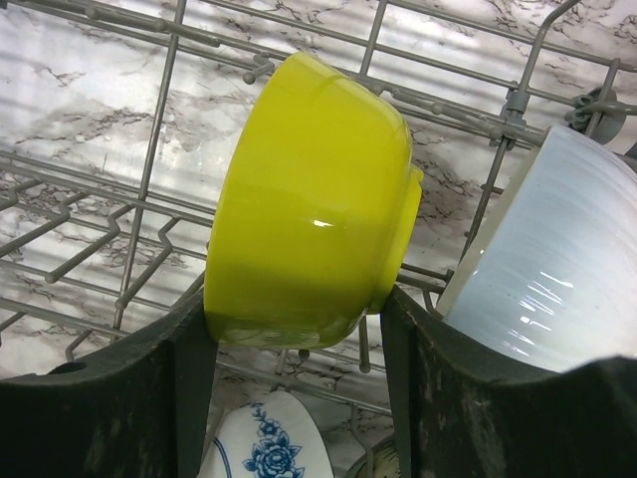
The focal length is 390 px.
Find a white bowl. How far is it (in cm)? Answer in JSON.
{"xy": [269, 438], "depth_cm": 19.3}
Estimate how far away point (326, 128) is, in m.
0.116
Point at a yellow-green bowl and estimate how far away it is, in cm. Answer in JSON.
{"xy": [319, 199], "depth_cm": 11.3}
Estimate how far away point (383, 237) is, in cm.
12.4
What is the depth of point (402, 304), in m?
0.117
